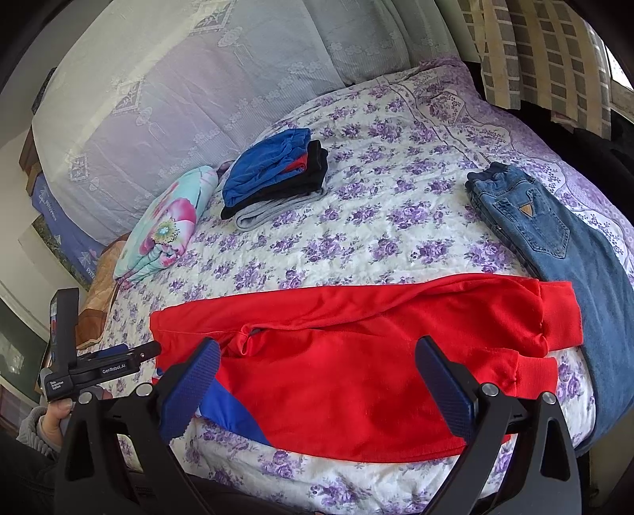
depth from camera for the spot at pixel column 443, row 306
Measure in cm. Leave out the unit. 25.9
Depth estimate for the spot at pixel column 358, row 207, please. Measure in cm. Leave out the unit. 45.4
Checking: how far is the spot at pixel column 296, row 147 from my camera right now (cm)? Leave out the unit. 49.2
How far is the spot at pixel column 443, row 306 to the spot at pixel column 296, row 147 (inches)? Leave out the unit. 17.2
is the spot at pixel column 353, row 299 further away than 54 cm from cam No.
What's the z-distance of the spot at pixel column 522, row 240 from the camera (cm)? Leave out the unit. 23.1
